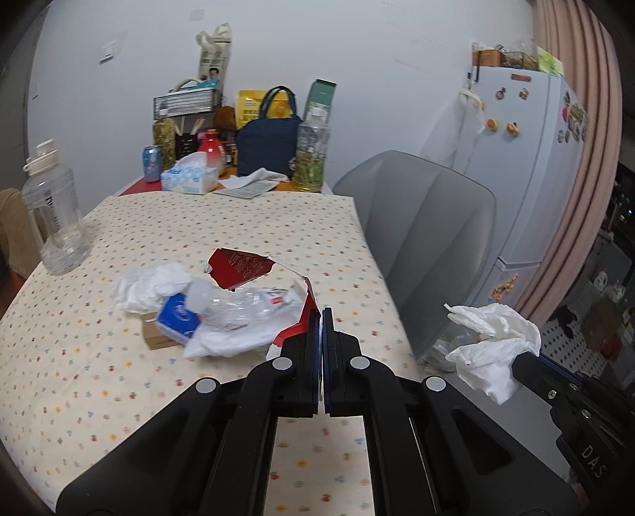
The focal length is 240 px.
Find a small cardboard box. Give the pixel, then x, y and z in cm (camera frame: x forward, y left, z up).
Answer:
(155, 341), at (20.3, 16.9, -9.2)

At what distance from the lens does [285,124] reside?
2.086 feet

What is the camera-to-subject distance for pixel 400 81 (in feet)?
2.799

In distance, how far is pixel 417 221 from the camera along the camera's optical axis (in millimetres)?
602

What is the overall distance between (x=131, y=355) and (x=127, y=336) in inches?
1.16

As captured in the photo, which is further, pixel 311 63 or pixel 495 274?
pixel 495 274

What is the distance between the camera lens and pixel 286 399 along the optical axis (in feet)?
0.213

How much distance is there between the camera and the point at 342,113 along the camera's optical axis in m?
0.923

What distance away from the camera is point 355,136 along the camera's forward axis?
3.239ft

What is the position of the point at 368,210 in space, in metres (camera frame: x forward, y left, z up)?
(0.681, -0.145, 0.124)

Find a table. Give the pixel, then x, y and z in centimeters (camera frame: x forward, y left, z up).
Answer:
(246, 222), at (46.8, 14.0, 6.2)

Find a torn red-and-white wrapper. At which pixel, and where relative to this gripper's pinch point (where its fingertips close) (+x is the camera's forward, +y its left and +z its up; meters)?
(242, 270), offset (-0.016, 0.036, 0.027)

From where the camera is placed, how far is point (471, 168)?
0.951 meters

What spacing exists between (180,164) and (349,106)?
28.96 inches

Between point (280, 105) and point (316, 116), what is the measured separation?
0.792 feet

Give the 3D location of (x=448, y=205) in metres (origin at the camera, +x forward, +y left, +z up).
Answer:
(0.530, -0.321, 0.118)

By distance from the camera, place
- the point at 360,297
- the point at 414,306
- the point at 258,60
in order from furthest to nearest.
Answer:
the point at 258,60
the point at 414,306
the point at 360,297

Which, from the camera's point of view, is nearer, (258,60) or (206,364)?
(206,364)

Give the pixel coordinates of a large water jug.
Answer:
[54,222]

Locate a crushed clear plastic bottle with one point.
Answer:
(238, 302)

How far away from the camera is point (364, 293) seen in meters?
0.342

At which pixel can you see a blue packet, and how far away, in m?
(179, 320), 0.203 m

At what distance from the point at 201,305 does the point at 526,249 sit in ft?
3.907
